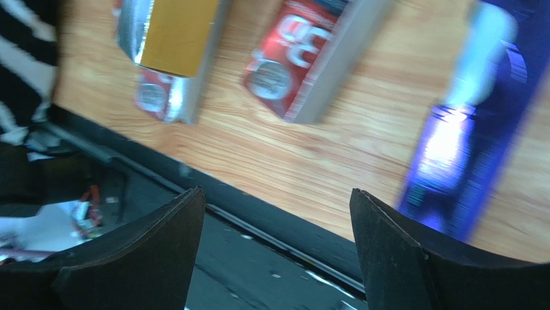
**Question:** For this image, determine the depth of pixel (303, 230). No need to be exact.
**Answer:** It's 282 mm away.

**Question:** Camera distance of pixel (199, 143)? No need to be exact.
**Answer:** I'd say 335 mm.

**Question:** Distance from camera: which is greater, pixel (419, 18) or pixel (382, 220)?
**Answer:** Pixel (419, 18) is deeper.

